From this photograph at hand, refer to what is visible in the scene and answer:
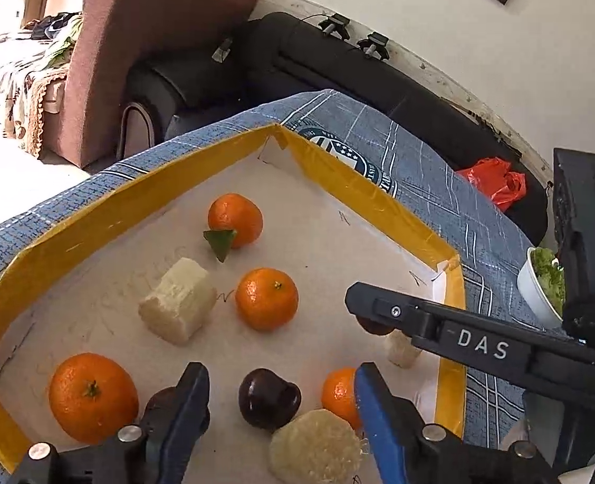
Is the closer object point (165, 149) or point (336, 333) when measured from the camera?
point (336, 333)

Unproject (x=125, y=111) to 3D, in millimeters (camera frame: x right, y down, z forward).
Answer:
(-692, -564, 1131)

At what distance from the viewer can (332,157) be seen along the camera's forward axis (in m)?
0.307

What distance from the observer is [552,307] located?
0.351 m

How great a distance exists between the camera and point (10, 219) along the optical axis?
0.144 meters

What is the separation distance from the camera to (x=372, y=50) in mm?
1371

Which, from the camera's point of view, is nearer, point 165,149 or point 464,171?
point 165,149

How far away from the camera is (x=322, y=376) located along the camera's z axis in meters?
0.178

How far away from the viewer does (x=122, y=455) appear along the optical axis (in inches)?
2.25

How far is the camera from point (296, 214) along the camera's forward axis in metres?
0.278

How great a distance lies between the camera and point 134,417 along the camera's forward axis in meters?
0.101

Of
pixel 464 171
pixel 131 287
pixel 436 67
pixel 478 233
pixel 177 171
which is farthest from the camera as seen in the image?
pixel 436 67

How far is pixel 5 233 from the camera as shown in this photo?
0.131 meters

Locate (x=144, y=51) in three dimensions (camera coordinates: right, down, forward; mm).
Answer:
(-588, -785, 1035)

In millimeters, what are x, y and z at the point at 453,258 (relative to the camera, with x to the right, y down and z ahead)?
(156, 13, 297)

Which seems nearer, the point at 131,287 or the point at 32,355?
the point at 32,355

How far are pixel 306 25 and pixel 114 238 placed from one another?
64.27 inches

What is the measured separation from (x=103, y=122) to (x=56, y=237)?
1.334 m

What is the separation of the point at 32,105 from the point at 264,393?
157.8 centimetres

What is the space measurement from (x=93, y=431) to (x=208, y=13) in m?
1.595

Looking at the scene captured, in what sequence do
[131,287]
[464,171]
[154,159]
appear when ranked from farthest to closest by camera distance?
[464,171]
[154,159]
[131,287]

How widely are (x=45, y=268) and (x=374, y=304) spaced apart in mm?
167

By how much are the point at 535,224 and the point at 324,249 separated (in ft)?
5.475
